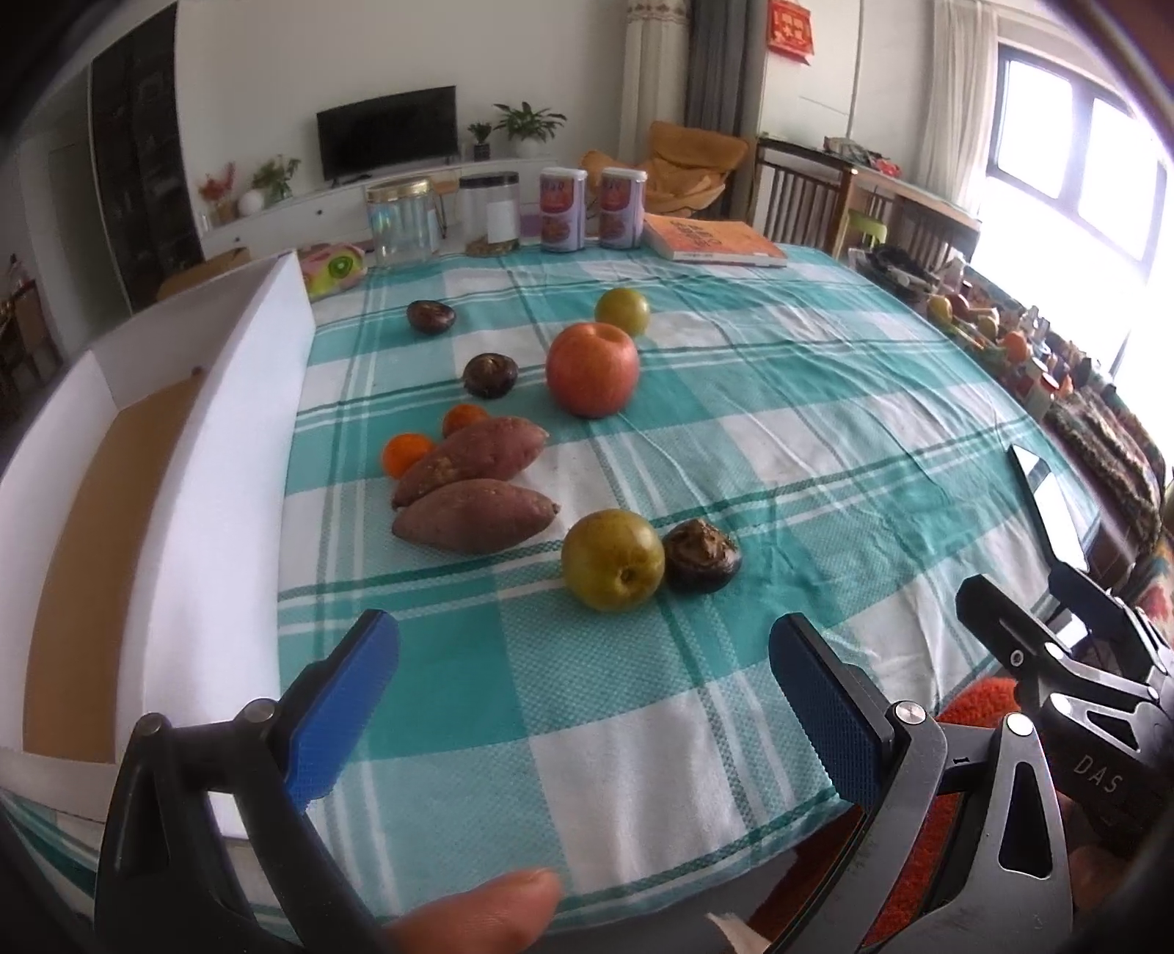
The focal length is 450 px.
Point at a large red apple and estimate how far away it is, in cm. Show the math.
Location: (593, 362)
Opposite edges: (546, 370), (639, 370)
Apparent size = 639 - 546 = 93 px
True size ≈ 6.3 cm
Distance from the camera = focal length · true size / apparent size = 450 · 6.3 / 93 = 30.5 cm
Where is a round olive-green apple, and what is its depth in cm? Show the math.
Location: (613, 555)
Opposite edges: (561, 560), (664, 560)
Apparent size = 664 - 561 = 103 px
True size ≈ 4.6 cm
Distance from the camera = focal length · true size / apparent size = 450 · 4.6 / 103 = 20.1 cm
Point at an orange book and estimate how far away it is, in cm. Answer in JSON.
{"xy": [679, 240], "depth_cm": 56.4}
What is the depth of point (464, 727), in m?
0.174
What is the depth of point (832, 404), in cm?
35.1
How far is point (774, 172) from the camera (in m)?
1.796
